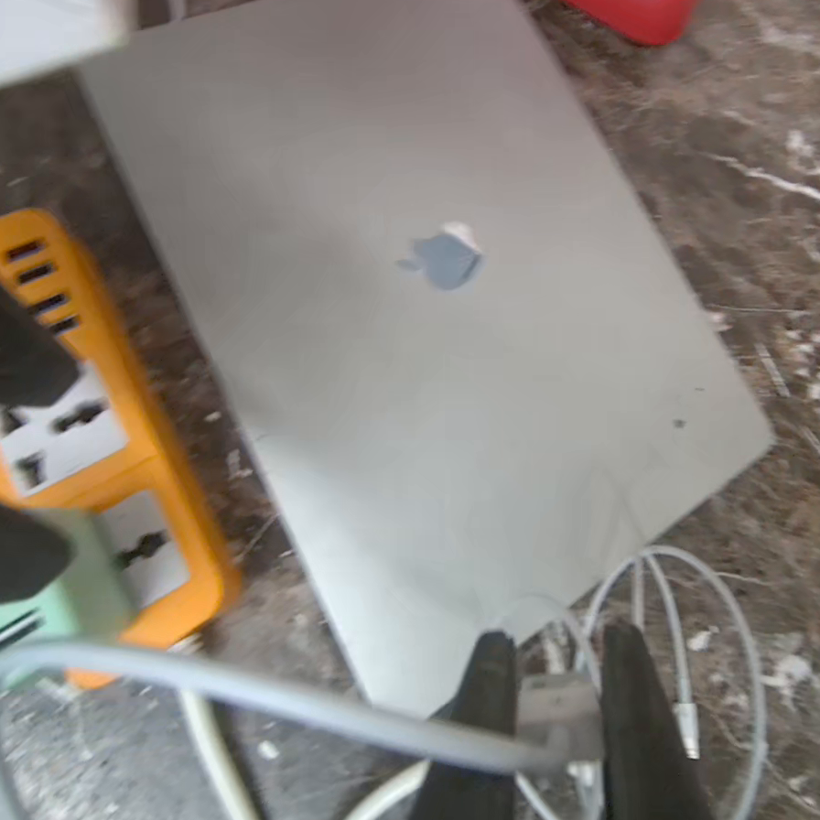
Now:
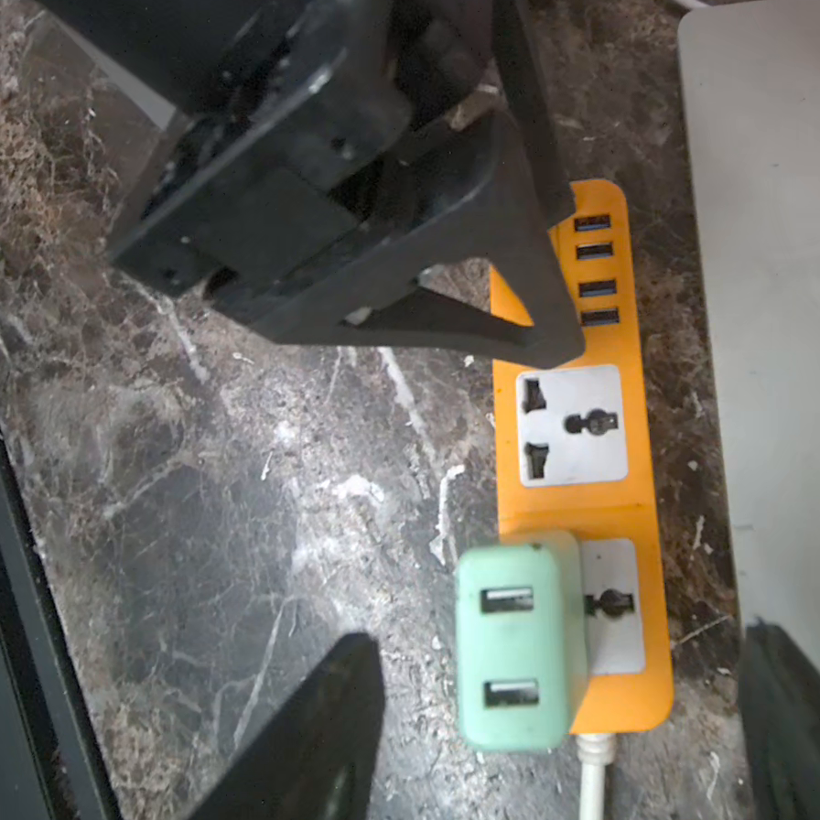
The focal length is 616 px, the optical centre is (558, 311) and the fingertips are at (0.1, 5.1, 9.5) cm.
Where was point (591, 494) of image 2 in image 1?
[97, 472]
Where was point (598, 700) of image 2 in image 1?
[151, 622]
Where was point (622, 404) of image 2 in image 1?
[106, 386]
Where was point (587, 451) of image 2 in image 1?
[81, 440]
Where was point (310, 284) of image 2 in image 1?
out of view
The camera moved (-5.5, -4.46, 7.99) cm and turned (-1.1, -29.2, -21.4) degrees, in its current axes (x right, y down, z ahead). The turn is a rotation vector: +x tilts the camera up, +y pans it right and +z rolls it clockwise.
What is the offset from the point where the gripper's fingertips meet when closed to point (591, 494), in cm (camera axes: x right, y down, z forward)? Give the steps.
Match in image 1: (97, 472)
Lens distortion: small
With the camera's turn undone = (97, 472) rotated by (1.1, 29.2, 21.4) degrees = (453, 337)
Shift in y = 337 - 494 = -157 px
Pixels from centre = 337 - 311 = 26 px
Depth = (focal length * move down - pixels from centre * move ahead) / shift = (616 * (-4.46) - 26 * 7.99) / (-157) = (-2747.36 - 207.74) / (-157) = -2955.1 / (-157) = 18.8 cm
Right of the camera: about 1.0 cm
Down from the camera: about 5.3 cm
From the fingertips = (right, down, depth) - fingertips = (1.0, 5.3, 18.8) - (0.1, 5.1, 9.5) = (0.9, 0.2, 9.3) cm
If I closed now, would that point be between the fingertips? no
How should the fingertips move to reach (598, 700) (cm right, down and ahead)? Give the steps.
Match in image 1: (151, 622)
Lens distortion: small
With the camera's turn undone = (151, 622) rotated by (1.1, 29.2, 21.4) degrees = (445, 465)
Shift in y = 465 - 700 = -235 px
Pixels from centre = 465 - 311 = 154 px
Depth = (focal length * move down - pixels from centre * move ahead) / shift = (616 * (-4.46) - 154 * 7.99) / (-235) = (-2747.36 - 1230.46) / (-235) = -3977.82 / (-235) = 16.9 cm
Right of the camera: about 1.1 cm
Down from the camera: about 10.0 cm
From the fingertips = (right, down, depth) - fingertips = (1.1, 10.0, 16.9) - (0.1, 5.1, 9.5) = (1.0, 4.9, 7.4) cm
If I closed now, would that point be between the fingertips? no
